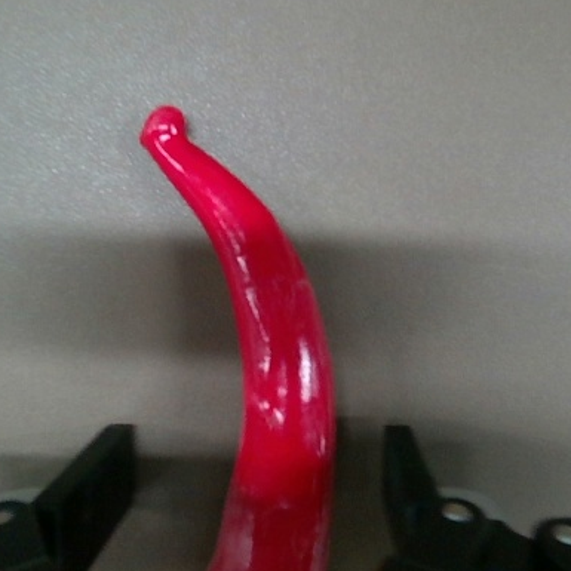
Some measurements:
Q1. Move the end effector until it points at the red chili at [267, 329] — how far in each direction, sideways and vertical? (Unit: millimeters) Tell me briefly.
A1. Approximately 4 millimetres right and 42 millimetres up.

